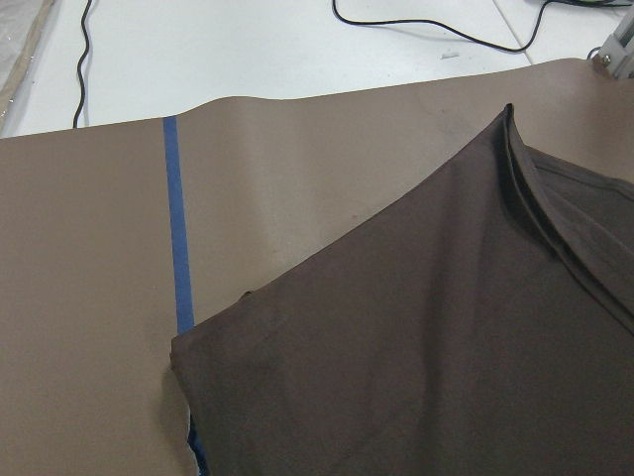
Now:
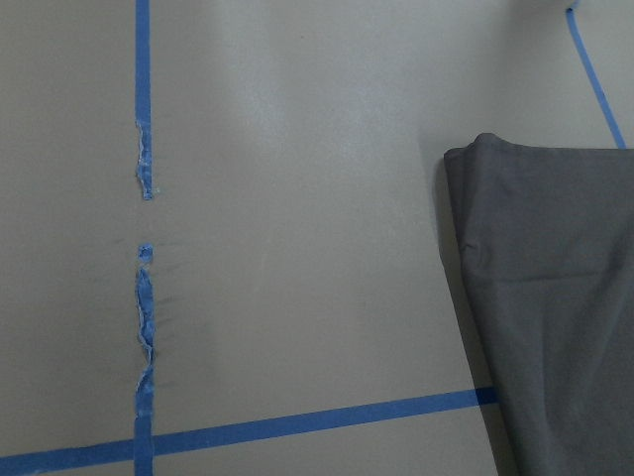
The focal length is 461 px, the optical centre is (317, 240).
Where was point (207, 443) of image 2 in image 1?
out of view
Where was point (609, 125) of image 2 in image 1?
out of view
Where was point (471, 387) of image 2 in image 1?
out of view
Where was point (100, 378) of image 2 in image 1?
out of view
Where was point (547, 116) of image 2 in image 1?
out of view
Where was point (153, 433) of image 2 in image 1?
out of view
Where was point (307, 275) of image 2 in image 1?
out of view
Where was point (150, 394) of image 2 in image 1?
out of view
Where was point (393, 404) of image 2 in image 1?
out of view
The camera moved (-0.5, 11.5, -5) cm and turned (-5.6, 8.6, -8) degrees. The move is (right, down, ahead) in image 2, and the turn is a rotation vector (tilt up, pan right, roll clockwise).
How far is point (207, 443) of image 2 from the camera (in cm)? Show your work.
Same point in image 1: out of view, so can't triangulate
Depth by eye ~ 25.0 cm
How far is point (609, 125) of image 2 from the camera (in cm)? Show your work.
Same point in image 1: out of view, so can't triangulate
Depth by eye ~ 41.2 cm
